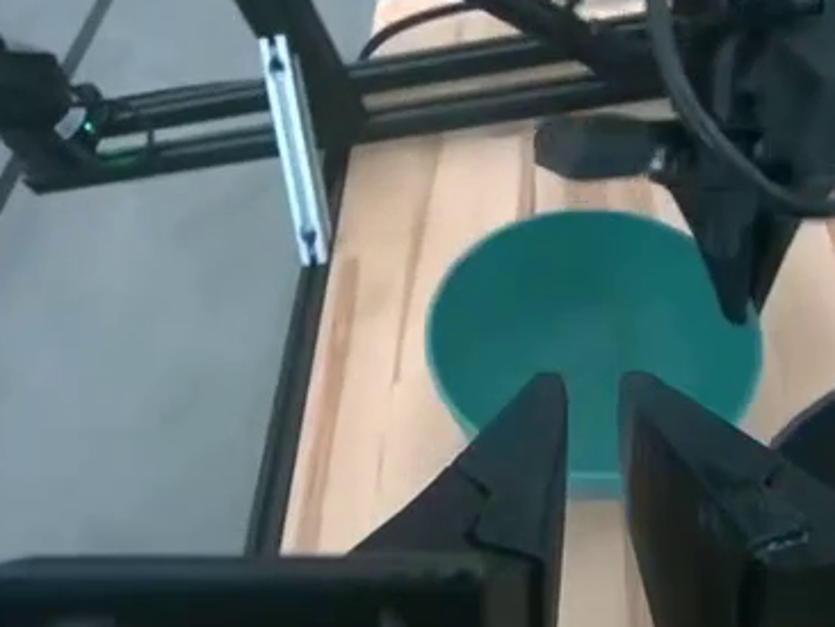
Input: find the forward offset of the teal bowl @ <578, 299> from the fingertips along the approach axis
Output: 272 mm
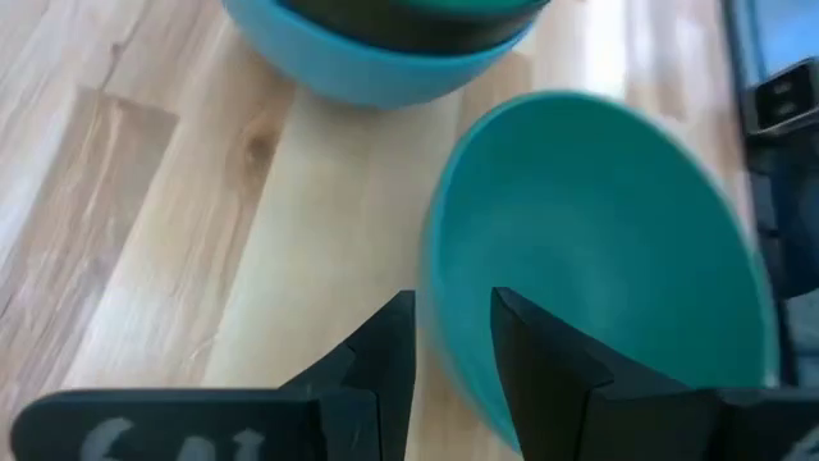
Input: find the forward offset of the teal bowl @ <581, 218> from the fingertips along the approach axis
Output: 109 mm
